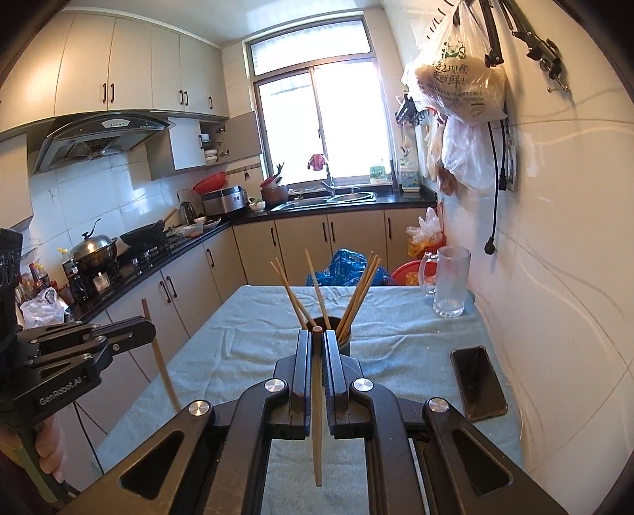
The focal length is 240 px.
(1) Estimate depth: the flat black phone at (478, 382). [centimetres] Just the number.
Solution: 32
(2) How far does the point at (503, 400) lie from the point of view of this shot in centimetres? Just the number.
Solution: 26
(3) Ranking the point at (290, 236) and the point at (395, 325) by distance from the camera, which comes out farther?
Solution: point at (290, 236)
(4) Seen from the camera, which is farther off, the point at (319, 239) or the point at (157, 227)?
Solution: point at (319, 239)
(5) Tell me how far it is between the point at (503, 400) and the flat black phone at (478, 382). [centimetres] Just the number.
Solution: 6
